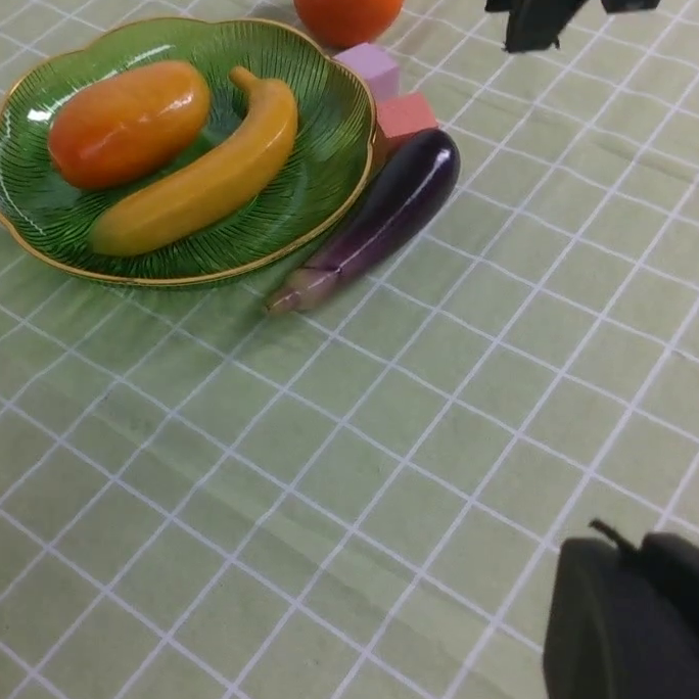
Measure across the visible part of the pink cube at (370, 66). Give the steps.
True span ≈ 4.3 cm
Edges: (352, 47), (397, 93)
Apparent span = √((397 - 352)² + (93 - 47)²) = 64 px
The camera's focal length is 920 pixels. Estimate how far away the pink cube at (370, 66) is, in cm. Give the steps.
Depth = focal length · true span / apparent span = 920 · 4.3 / 64 = 61.8 cm
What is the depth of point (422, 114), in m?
0.574
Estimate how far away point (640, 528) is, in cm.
45.6
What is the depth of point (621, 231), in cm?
57.9
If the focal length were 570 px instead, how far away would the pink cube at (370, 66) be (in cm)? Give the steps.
Depth = focal length · true span / apparent span = 570 · 4.3 / 64 = 38.3 cm
